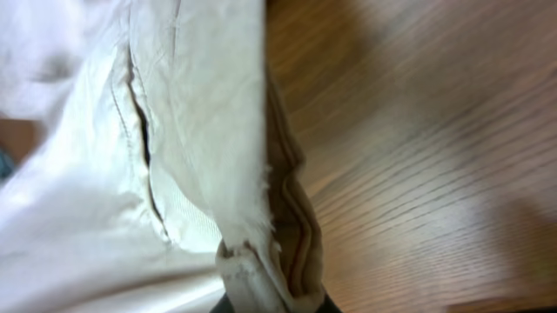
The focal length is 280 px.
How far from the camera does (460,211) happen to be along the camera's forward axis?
0.830ft

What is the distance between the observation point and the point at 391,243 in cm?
29.2

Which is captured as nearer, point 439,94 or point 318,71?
point 439,94

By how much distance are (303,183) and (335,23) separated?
158mm

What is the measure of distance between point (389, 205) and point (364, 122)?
88mm

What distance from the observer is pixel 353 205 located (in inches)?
11.43

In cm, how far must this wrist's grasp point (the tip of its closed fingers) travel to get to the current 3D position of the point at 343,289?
28.7

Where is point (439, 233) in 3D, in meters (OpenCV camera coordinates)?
(0.156, 0.075, 0.268)

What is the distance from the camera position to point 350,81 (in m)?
0.245

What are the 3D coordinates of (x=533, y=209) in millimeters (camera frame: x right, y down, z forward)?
(212, 45, 231)

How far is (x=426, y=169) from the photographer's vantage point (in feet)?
0.821

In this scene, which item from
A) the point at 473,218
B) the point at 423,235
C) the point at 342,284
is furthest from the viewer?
the point at 342,284

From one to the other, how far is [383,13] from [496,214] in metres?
0.196

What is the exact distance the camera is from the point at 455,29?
0.670 feet

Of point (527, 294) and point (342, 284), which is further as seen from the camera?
point (342, 284)

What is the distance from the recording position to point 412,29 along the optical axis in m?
0.213

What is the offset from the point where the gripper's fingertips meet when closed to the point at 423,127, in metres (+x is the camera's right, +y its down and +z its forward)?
(0.125, -0.059, 0.143)

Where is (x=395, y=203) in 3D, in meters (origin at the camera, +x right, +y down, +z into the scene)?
(0.116, 0.046, 0.273)

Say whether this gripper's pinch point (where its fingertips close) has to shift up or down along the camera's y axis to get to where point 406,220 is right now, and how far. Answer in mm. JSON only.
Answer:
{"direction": "down", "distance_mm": 29}

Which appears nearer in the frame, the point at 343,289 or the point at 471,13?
the point at 471,13

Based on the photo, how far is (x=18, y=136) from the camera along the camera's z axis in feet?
1.490

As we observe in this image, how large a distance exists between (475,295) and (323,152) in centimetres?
20.6

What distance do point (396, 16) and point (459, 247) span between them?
216 millimetres

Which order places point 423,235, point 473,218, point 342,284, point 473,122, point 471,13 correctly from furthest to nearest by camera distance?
point 342,284, point 423,235, point 473,218, point 473,122, point 471,13

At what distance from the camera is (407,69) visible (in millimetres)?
225

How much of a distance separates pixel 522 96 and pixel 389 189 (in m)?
0.123
